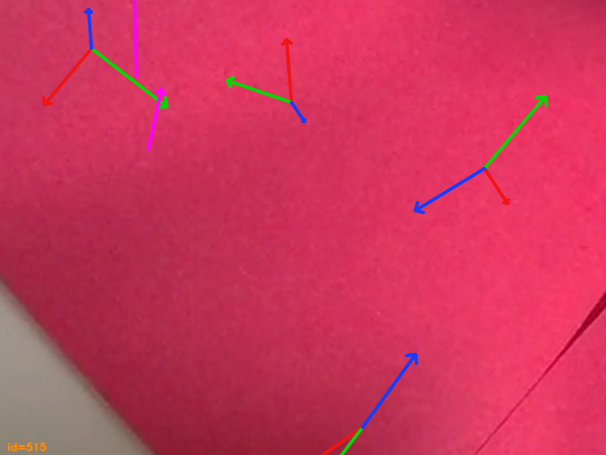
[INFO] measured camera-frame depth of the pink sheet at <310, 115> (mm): 96
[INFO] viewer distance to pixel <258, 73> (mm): 95
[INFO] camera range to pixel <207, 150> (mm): 93
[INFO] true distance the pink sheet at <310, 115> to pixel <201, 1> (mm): 16
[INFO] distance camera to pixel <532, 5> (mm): 105
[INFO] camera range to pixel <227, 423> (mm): 90
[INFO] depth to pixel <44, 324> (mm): 87
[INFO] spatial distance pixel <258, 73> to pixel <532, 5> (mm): 36
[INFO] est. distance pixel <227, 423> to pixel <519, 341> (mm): 35
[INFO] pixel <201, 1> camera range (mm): 94
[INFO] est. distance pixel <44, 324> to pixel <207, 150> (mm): 23
